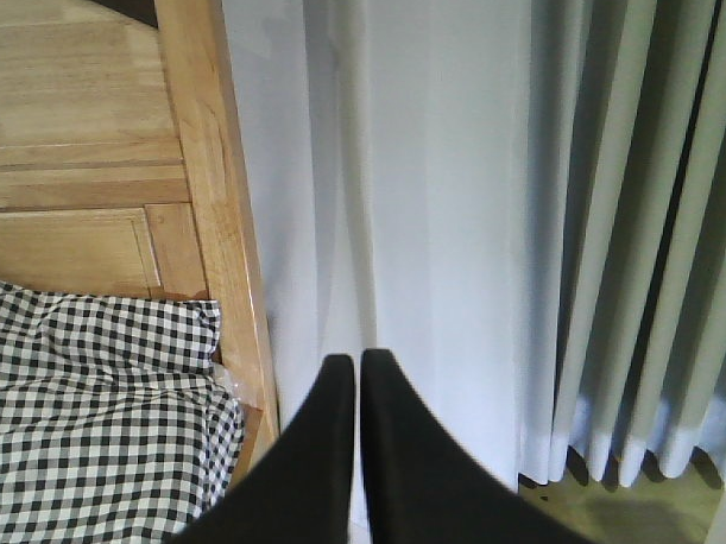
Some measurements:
Distance (pixel x=472, y=435, the bed post at x=218, y=225)	21.8 inches
the bed post at x=218, y=225 depth	30.5 inches
est. distance pixel x=712, y=33 to pixel x=720, y=246	14.2 inches
estimated depth of pixel x=87, y=124	28.7 inches
pixel x=472, y=435/pixel x=712, y=33 farther from lens	pixel x=472, y=435
closer: pixel x=668, y=398 or pixel x=720, y=246	pixel x=720, y=246
camera-nearest of pixel x=435, y=507 and pixel x=80, y=158	pixel x=435, y=507
